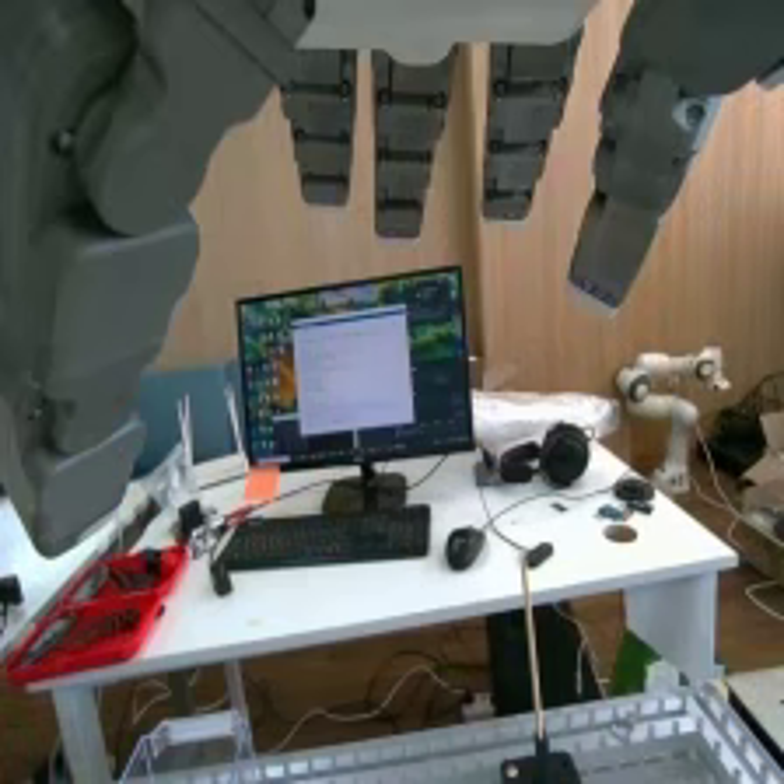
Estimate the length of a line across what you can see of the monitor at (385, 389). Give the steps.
Real size ≈ 52.5 cm
Edges: (247, 403), (467, 382)
Size in the image = √((467 − 247)² + (403 − 382)²) = 221 px
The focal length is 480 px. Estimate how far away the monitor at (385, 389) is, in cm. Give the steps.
Depth = focal length × real size ÷ size in the image = 480 × 52.5 ÷ 221 = 114.0 cm
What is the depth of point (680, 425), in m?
2.535
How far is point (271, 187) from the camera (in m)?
2.651
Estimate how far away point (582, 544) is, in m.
0.892
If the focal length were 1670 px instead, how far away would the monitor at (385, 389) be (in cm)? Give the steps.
Depth = focal length × real size ÷ size in the image = 1670 × 52.5 ÷ 221 = 396.7 cm
